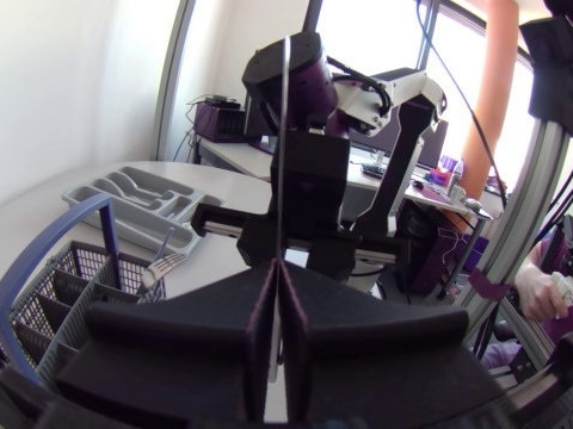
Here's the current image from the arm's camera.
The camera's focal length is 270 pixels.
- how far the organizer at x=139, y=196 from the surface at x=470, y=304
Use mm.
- I'd say 767 millimeters.
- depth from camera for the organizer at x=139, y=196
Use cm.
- Around 68.0 centimeters.
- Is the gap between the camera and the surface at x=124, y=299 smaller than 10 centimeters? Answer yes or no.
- No
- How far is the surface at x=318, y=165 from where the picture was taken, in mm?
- Estimated at 145 millimeters.
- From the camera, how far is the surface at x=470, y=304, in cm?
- 19.5 centimeters from the camera.
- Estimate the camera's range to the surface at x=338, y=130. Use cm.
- The depth is 23.7 centimeters.
